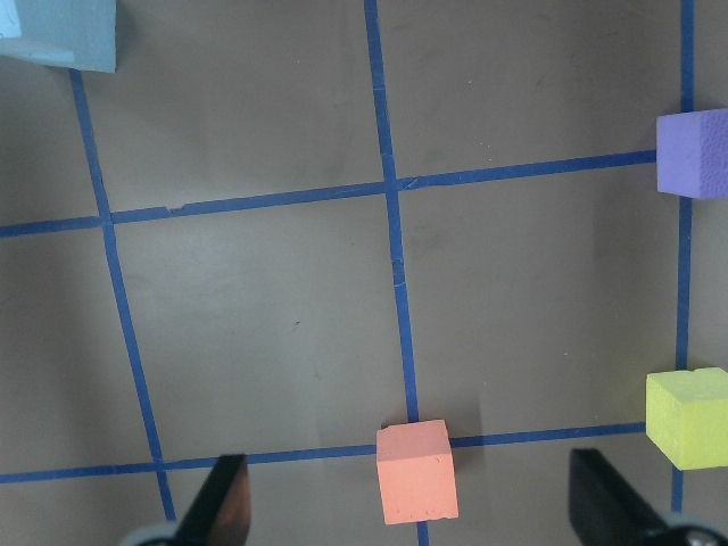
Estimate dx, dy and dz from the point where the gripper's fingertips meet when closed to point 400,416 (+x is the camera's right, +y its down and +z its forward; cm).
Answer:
(2.0, 7.3, 32.0)

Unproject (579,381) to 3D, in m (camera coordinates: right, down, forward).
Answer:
(0.187, 0.096, 0.465)

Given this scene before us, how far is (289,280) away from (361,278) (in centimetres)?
6.2

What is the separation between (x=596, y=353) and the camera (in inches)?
18.07

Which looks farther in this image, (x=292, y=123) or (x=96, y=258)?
(x=96, y=258)

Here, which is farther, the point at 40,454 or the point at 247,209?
the point at 40,454

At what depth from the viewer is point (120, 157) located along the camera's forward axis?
438mm

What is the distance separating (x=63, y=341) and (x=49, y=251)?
0.272 feet

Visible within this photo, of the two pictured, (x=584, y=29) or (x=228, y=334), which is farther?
(x=228, y=334)

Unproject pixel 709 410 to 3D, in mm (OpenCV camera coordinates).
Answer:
(262, 105, 402)

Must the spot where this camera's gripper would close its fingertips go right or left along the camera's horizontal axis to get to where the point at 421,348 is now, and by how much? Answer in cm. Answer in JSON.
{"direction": "right", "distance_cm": 3.7}

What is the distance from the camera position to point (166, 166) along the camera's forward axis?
1.438 feet

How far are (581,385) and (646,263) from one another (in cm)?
11.8

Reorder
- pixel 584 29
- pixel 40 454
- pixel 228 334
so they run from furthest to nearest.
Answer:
pixel 40 454 → pixel 228 334 → pixel 584 29

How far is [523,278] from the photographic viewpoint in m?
0.447

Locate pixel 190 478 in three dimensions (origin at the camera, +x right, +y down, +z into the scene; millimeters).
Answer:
(-168, 196, 505)

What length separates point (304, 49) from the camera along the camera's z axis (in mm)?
413

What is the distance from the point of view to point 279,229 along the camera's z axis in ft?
1.464

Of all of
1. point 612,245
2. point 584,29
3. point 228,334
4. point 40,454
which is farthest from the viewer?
point 40,454

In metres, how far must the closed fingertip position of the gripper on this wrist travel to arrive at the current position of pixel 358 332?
0.305

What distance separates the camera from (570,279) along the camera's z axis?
445 millimetres

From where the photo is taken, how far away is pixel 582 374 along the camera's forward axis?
18.26 inches

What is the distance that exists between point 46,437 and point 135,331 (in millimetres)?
147

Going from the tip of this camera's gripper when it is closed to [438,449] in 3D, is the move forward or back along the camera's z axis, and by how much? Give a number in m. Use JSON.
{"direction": "forward", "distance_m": 0.270}

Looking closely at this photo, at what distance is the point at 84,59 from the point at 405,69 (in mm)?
237

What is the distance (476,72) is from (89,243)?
353mm

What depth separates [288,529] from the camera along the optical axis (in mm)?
513
